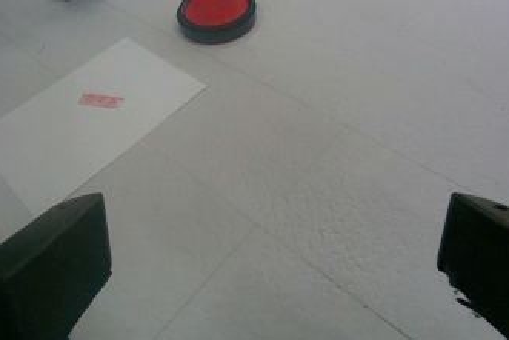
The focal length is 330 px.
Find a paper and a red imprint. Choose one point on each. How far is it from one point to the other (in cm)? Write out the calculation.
Paper: pixel (69, 131), depth ≈ 24.2 cm
Red imprint: pixel (89, 99), depth ≈ 25.8 cm
Gap in the image plane ≈ 2.9 cm
Depth gap = 25.8 - 24.2 = 1.6 cm
Straight-line distance = √(gap in the image plane² + depth gap²) = √(2.9² + 1.6²) = 3.3 cm
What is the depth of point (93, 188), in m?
0.21
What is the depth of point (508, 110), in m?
0.21
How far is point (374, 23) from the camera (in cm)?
27.3
